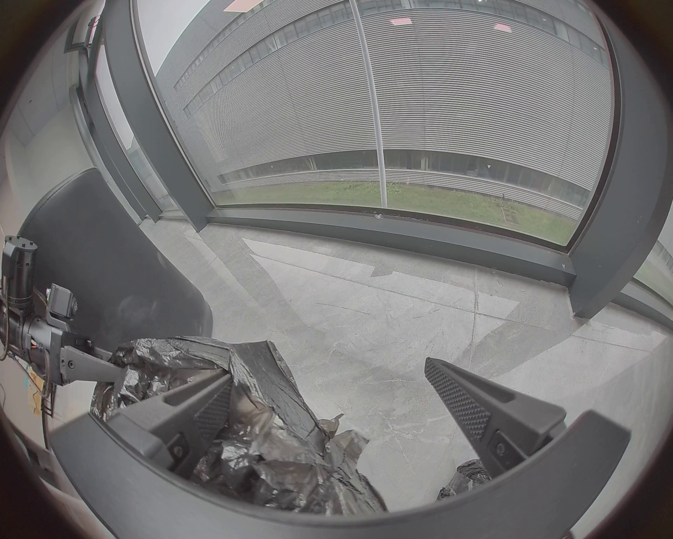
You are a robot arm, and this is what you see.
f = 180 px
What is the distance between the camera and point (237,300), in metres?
0.444
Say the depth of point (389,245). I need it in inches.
17.5
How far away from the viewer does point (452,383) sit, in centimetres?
6.5
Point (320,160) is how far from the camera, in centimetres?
43.6
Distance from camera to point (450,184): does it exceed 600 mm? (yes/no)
no
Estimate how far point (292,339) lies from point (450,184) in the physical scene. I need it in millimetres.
468
